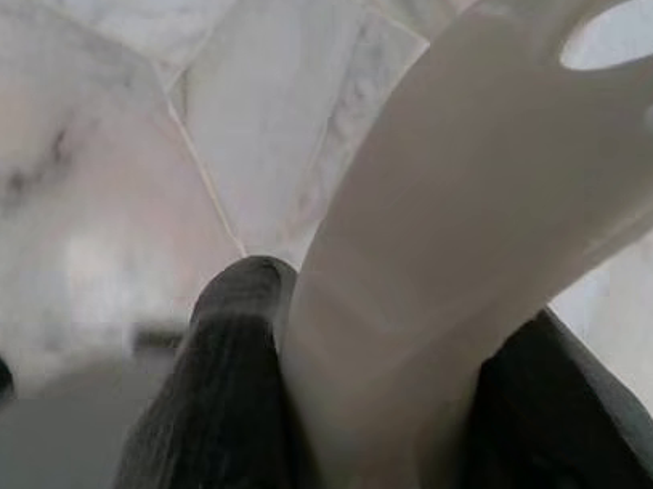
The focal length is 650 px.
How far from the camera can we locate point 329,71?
0.667 m

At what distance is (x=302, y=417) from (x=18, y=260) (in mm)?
628

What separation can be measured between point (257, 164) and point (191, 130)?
0.245ft

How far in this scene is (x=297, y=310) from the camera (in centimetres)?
6.7

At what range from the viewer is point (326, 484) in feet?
0.222

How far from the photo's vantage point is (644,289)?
72.9cm

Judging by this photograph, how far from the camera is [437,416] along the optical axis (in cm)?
6.5

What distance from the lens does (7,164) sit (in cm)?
62.4

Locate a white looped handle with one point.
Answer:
(535, 165)

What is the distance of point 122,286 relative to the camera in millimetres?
625

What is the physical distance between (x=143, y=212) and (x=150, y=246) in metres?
0.034

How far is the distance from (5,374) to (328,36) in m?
0.466

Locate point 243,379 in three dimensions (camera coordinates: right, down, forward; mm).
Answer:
(-8, 12, 58)

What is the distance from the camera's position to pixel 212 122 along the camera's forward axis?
649mm

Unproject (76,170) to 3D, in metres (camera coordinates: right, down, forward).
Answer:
(-0.250, -0.074, 0.630)
